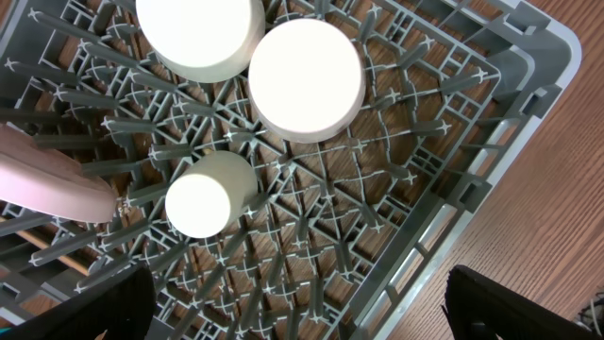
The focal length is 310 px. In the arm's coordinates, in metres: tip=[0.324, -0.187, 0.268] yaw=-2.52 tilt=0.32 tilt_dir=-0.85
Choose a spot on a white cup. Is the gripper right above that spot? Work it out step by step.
White cup: at (210, 193)
Where the gripper would land: (308, 174)
Gap right in the picture: about -0.080 m
Gap up in the picture: about -0.004 m
Picture right, in the arm's axes = (cos(yaw), sin(yaw)) = (cos(-2.52), sin(-2.52)) = (-0.813, -0.582)
Picture up, in the arm's axes = (-sin(yaw), cos(yaw)) = (0.582, -0.813)
Move = gap right * picture right + gap up * picture up = -0.080 * (-0.813, -0.582) + (-0.004) * (0.582, -0.813) = (0.063, 0.050) m
New position = tip + move = (0.324, -0.187) + (0.063, 0.050) = (0.387, -0.137) m
Length of the move = sqrt(0.063^2 + 0.050^2) = 0.080 m
Lined up (within 0.02 m)? 0.080 >= 0.02, so no
